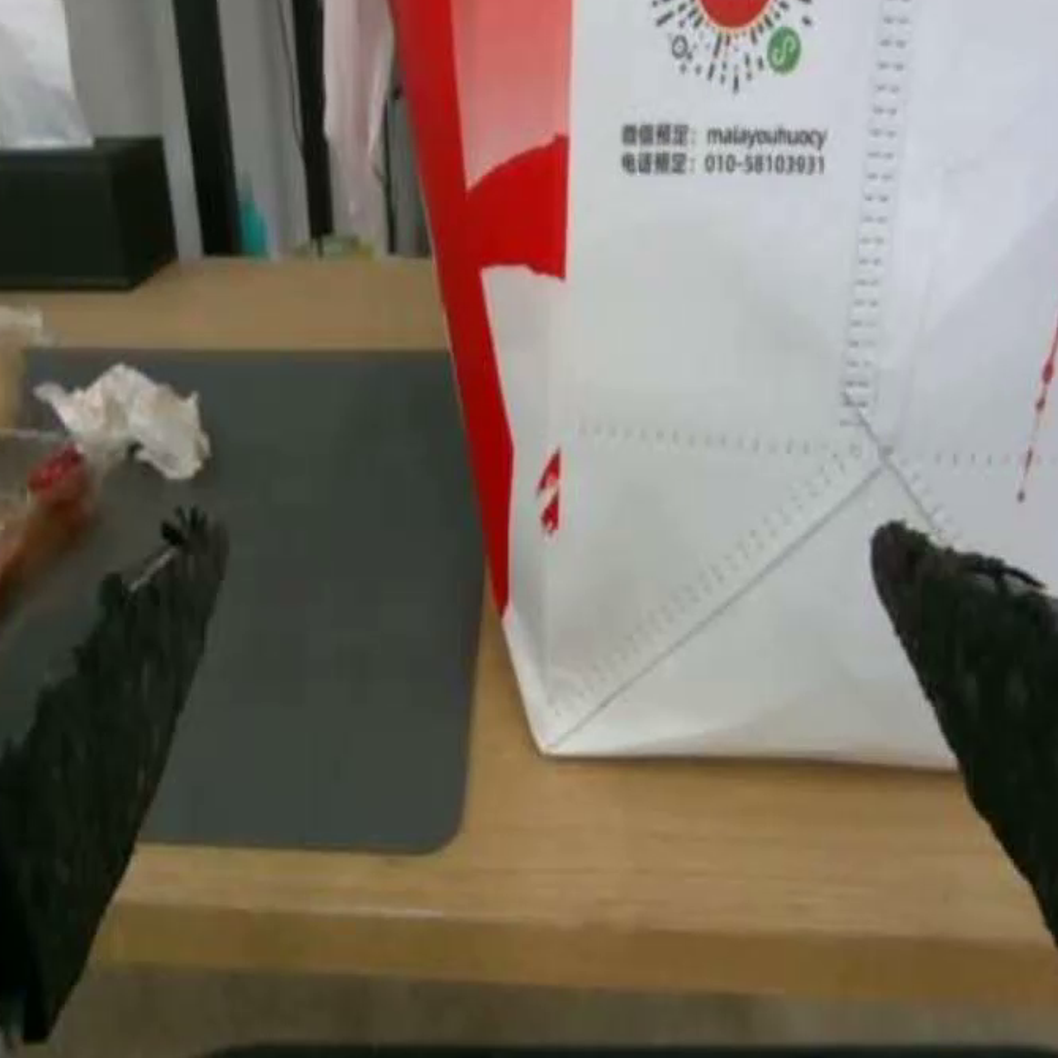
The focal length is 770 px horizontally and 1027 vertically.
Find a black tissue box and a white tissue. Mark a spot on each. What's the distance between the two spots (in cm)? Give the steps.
Black tissue box: at (52, 215), depth: about 73.8 cm
White tissue: at (120, 413), depth: about 45.6 cm
Offset across the image: about 26.8 cm
Depth offset = 73.8 - 45.6 = 28.2 cm
Straight-line distance = sqrt(offset across the image^2 + depth offset^2) = sqrt(26.8^2 + 28.2^2) = 38.9 cm
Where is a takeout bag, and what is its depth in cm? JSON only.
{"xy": [816, 255], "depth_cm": 22.4}
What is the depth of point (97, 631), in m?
0.09
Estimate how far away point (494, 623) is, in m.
0.35
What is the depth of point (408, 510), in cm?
42.7
